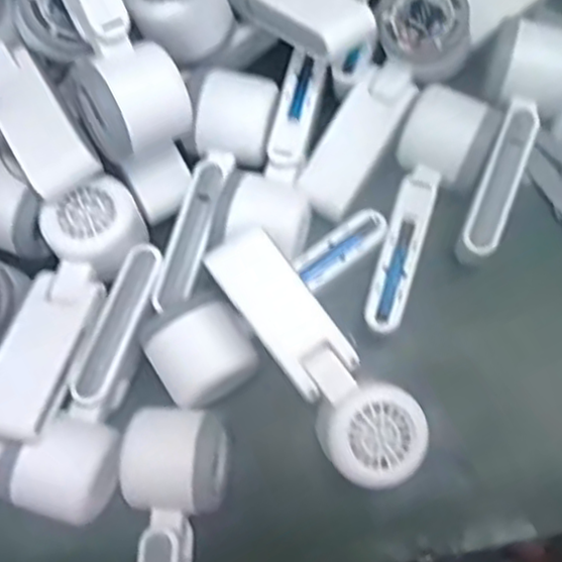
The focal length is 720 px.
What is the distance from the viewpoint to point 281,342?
1.349 ft

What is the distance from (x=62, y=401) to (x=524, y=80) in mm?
354

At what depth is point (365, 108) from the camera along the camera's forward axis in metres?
0.472

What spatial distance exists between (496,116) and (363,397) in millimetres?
203

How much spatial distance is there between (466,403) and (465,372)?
2.0cm

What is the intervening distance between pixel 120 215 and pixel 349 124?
0.523 feet

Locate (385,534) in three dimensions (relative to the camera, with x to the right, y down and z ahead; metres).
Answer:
(0.066, 0.158, 0.440)

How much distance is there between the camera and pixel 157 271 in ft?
1.488

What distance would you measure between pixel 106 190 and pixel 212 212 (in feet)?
0.218

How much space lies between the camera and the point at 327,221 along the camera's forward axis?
18.83 inches

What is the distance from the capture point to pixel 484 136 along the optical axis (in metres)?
0.452

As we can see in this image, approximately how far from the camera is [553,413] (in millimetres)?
454

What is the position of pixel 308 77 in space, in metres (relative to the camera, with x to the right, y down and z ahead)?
(0.019, -0.135, 0.477)

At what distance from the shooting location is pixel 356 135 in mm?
472

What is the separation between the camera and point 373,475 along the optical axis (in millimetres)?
396

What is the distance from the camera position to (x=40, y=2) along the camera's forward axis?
0.434m

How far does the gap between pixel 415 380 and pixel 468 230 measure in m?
0.104

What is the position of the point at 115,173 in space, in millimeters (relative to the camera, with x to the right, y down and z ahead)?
(-105, -69, 469)
